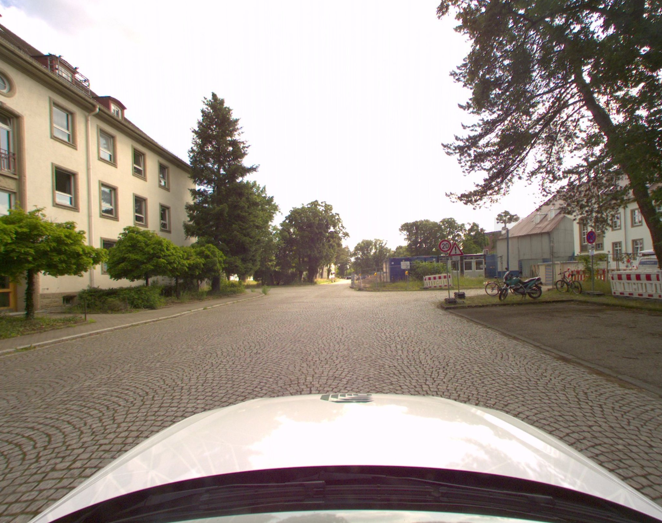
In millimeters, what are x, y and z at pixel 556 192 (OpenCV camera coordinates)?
(14461, -4381, 19818)

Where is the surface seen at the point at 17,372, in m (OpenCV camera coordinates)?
(-5.64, 1.99, 5.81)

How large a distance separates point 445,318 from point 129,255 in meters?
16.1

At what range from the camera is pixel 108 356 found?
665 cm

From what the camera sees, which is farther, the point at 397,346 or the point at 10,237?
the point at 10,237

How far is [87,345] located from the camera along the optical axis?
836 centimetres

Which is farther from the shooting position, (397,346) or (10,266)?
(10,266)

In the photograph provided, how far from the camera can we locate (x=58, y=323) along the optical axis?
11.6 meters

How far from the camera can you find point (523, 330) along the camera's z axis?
7.87 meters

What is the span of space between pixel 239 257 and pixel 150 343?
19.5 m

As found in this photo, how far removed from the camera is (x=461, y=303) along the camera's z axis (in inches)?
552

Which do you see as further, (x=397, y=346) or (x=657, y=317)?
(x=657, y=317)

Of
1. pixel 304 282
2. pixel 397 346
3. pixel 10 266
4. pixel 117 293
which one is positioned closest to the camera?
pixel 397 346

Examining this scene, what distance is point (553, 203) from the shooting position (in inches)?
808

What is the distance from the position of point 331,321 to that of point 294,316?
202 centimetres

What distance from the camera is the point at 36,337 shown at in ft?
31.9

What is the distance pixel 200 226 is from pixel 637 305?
87.7 feet

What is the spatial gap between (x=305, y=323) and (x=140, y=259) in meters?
12.0

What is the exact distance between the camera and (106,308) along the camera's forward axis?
16155 mm

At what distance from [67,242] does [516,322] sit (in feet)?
48.8

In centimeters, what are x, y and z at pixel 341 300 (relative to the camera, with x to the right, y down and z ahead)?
(69, 236, 1913)

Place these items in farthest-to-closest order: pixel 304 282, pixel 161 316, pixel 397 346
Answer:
pixel 304 282, pixel 161 316, pixel 397 346

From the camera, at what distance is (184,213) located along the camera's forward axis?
29807mm
